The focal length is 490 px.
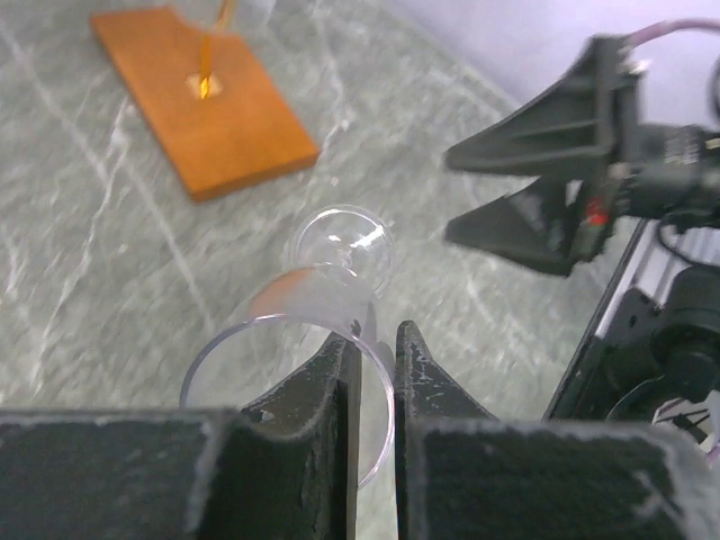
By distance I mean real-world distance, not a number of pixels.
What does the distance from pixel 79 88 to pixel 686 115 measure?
2.042 feet

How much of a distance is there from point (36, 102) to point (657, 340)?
53.8 centimetres

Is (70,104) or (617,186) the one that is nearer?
(617,186)

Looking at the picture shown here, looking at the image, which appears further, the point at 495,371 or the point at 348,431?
the point at 495,371

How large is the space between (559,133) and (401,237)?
0.219m

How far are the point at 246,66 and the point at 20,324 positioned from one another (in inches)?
11.61

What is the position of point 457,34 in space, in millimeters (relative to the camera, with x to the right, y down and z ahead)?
(130, -314, 636)

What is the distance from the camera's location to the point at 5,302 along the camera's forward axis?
35.1 centimetres

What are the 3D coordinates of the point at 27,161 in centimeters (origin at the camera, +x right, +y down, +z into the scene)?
(-26.0, -8.5, 40.3)

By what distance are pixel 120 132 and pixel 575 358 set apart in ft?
1.504

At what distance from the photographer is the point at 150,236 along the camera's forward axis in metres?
0.398

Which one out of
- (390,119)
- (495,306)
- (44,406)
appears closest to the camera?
(44,406)

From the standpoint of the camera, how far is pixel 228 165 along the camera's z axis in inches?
16.63

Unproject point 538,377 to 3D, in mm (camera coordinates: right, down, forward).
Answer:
(160, 96, 420)

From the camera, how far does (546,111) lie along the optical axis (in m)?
0.264

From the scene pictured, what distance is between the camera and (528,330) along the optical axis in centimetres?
44.0

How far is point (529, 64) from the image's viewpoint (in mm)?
599

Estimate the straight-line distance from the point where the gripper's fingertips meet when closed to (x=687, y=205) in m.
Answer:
0.215

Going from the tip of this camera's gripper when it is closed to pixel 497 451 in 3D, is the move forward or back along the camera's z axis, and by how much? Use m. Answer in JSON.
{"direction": "back", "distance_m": 0.117}

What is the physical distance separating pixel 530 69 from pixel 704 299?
39.2cm

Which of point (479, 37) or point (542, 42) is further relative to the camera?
point (479, 37)

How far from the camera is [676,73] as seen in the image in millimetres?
500

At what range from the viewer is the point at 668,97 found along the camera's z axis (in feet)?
1.707

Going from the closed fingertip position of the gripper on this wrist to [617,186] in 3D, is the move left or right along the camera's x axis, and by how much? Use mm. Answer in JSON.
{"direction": "right", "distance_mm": 126}

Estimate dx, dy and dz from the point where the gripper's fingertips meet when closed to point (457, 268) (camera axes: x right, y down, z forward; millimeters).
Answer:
(85, -20, 304)

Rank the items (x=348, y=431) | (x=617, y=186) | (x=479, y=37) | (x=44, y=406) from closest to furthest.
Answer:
(x=348, y=431) → (x=617, y=186) → (x=44, y=406) → (x=479, y=37)

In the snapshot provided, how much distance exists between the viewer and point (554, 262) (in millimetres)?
296
